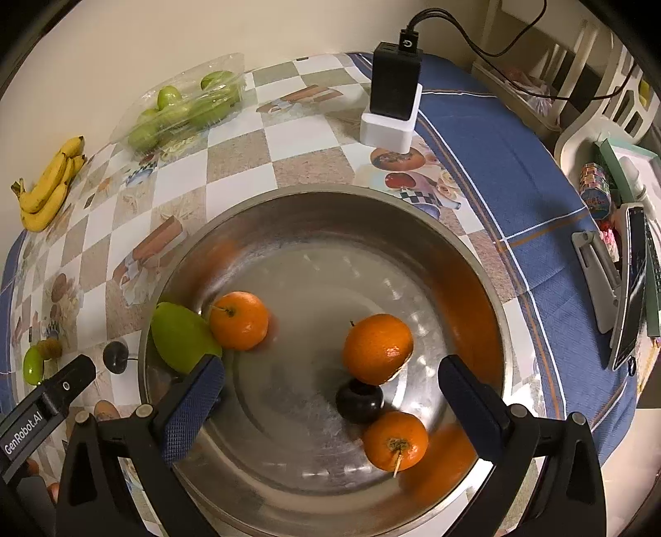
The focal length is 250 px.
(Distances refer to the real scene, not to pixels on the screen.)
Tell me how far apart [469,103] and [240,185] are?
315 mm

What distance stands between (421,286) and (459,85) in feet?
1.150

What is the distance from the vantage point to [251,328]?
0.140 metres

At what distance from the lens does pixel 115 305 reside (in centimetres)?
17.6

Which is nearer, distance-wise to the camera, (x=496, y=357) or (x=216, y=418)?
(x=496, y=357)

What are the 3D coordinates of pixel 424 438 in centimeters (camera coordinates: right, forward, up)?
(5.1, 11.2, -8.3)

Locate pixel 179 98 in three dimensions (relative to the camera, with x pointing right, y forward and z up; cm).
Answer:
(-21.8, 24.4, 26.8)

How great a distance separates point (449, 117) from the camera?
0.228m

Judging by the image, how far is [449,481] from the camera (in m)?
0.102

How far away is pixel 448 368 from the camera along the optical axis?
0.094 meters

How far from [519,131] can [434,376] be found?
1.109ft

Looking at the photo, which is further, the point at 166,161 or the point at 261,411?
the point at 166,161

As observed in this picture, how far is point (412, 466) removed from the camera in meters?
0.125

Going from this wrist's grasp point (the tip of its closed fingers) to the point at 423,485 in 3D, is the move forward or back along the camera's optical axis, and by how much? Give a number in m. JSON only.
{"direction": "back", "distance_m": 0.018}

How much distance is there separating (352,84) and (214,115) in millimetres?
179

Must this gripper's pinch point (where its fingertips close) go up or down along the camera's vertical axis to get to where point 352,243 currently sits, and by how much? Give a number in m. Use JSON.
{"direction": "up", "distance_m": 0.065}

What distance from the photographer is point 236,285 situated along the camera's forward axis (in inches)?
6.74

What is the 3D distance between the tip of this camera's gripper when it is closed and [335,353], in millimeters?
29

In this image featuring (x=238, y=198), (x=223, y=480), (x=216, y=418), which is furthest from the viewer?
(x=238, y=198)

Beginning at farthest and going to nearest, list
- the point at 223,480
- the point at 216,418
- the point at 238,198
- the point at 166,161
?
the point at 166,161
the point at 238,198
the point at 216,418
the point at 223,480

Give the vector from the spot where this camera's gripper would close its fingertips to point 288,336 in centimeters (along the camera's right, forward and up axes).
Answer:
(-2.7, 3.2, 0.2)

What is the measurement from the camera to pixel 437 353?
0.494 feet

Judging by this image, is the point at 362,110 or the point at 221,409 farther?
the point at 362,110

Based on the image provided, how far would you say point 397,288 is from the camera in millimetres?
166

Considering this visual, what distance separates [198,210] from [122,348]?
0.139 meters

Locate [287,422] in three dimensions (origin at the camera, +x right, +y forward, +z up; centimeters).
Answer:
(-2.7, 14.4, -8.9)

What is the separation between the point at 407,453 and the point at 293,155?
0.245 meters
